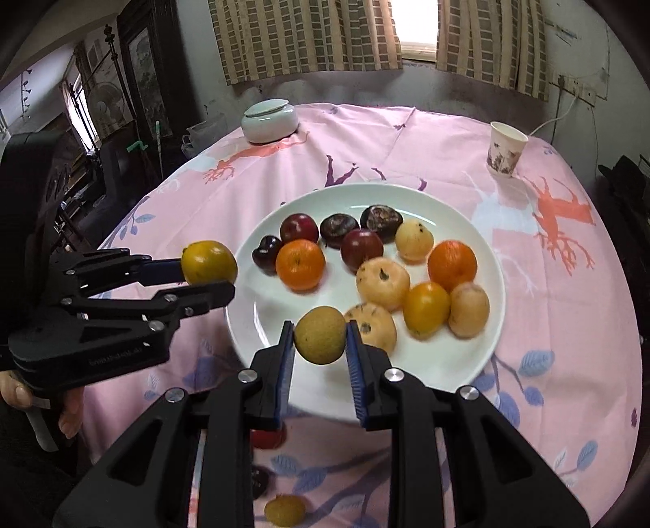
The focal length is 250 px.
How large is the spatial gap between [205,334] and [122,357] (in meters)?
0.16

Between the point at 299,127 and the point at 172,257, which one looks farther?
the point at 299,127

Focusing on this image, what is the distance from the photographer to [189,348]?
21.5 centimetres

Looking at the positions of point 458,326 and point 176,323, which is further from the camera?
point 458,326

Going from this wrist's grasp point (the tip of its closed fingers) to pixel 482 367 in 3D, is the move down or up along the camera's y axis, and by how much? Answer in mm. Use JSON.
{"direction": "down", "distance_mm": 35}

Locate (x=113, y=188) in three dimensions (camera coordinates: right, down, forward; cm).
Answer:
(-159.4, -59.2, 135.3)

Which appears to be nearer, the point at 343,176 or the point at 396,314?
the point at 396,314

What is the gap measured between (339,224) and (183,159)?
1579 mm

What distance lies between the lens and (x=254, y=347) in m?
0.19

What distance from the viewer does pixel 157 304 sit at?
103 millimetres

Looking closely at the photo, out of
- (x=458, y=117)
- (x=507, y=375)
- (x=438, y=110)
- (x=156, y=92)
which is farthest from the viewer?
(x=156, y=92)

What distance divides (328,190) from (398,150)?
0.699 ft

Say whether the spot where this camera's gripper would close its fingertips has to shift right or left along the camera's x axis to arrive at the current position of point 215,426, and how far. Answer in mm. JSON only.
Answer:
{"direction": "left", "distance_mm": 28}

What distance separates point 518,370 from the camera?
0.493ft

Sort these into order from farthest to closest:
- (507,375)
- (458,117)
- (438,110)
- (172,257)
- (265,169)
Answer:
(438,110)
(458,117)
(265,169)
(172,257)
(507,375)

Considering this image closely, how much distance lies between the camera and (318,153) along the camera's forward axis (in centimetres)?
42.4

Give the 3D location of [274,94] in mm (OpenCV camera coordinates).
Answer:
(-254, -915, 1098)

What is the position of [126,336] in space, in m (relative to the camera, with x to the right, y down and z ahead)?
(-0.077, 0.028, 0.074)

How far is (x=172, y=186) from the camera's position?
446 mm

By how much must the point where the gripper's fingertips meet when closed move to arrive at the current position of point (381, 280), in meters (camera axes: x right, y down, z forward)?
(0.047, -0.024, 0.068)

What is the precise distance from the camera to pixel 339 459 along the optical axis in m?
0.14

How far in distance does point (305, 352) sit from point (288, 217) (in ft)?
0.57

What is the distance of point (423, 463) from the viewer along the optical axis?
0.04m

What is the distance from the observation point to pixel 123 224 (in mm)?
381

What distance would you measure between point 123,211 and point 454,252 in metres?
2.14

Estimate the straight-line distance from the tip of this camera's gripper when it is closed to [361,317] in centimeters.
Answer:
5.3

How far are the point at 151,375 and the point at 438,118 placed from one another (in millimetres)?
734
